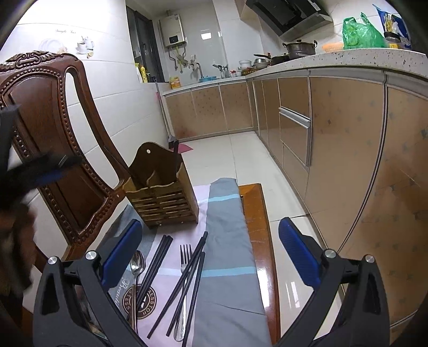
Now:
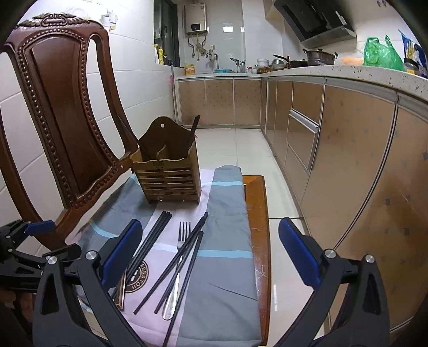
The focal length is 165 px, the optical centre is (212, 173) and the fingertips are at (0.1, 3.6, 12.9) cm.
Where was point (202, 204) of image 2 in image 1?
[201, 223]
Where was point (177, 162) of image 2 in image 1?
[167, 187]
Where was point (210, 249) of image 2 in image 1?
[213, 269]
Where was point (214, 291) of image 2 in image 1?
[222, 311]
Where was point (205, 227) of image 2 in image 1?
[206, 247]
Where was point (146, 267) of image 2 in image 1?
[154, 292]
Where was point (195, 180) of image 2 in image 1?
[190, 201]
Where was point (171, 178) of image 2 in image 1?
[166, 202]
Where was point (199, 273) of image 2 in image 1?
[205, 294]
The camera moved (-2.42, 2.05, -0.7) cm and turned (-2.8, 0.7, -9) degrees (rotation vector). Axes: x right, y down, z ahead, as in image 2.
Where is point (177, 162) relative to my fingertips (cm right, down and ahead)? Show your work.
In image 1: (167, 187)
Lens distortion: too large to triangulate
Depth by eye ≈ 33.2 cm
Right of the camera = (x − centre x) × depth / focal length = (177 − 212) × 33.2 / 165 = -7.0 cm
Down from the camera = (y − centre y) × depth / focal length = (162 − 173) × 33.2 / 165 = -2.2 cm
Offset = (right, down, depth) − fingertips = (-7.0, -2.2, 33.2) − (0.1, 3.6, 12.9) = (-7.1, -5.8, 20.3) cm
Between the fingers? no
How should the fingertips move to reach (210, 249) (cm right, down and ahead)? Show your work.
In image 1: (213, 269)
Lens distortion: too large to triangulate
Depth by eye ≈ 27.8 cm
Right of the camera ≈ -0.2 cm
Down from the camera ≈ 13.9 cm
Offset = (right, down, depth) − fingertips = (-0.2, 13.9, 27.8) − (0.1, 3.6, 12.9) = (-0.3, 10.3, 14.9) cm
Between the fingers? no
